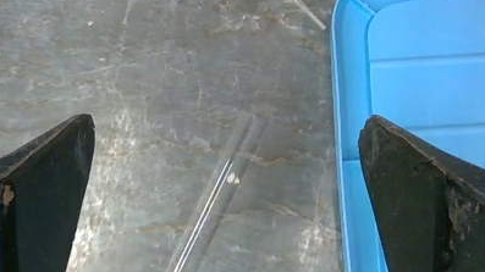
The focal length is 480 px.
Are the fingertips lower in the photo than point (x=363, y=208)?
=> No.
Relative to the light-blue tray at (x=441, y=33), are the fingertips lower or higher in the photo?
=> Lower.
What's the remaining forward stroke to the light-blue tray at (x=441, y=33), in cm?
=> 11.8 centimeters.
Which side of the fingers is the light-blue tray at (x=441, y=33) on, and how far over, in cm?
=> 13.1 centimeters right.
